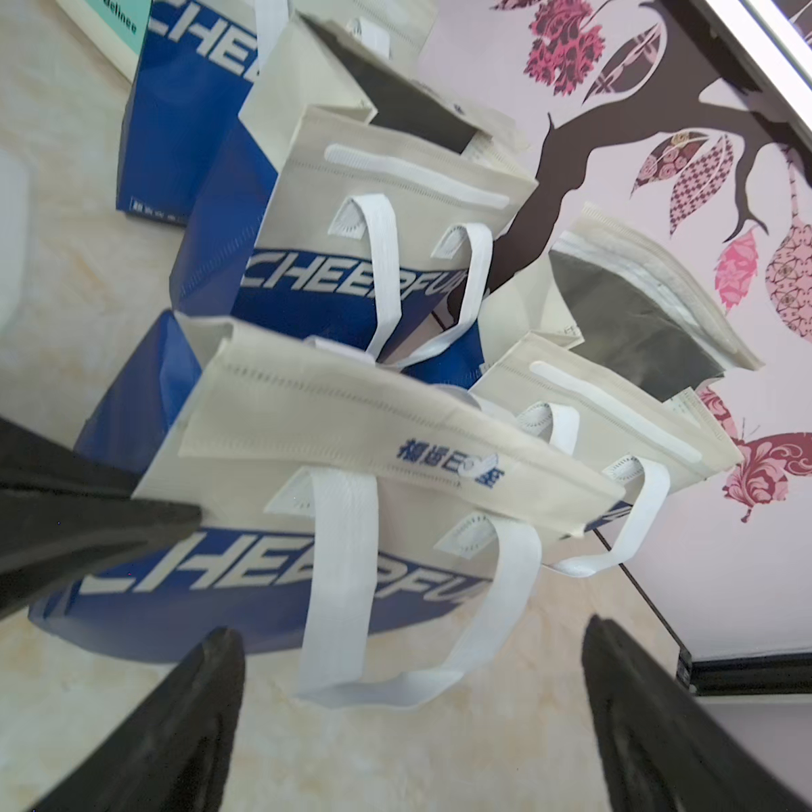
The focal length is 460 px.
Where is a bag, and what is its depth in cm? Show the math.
Location: (395, 195)
Endpoints: (220, 151), (485, 276)
Span in the image = sqrt((485 - 220)^2 + (276 - 151)^2) = 293 px
True span ≈ 19.7 cm
Distance = focal length * true span / span in the image = 460 * 19.7 / 293 = 30.9 cm
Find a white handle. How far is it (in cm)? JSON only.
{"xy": [480, 235], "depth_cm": 32.4}
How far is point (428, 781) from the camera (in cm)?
37.0
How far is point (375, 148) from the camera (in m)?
0.263
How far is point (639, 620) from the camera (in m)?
0.606
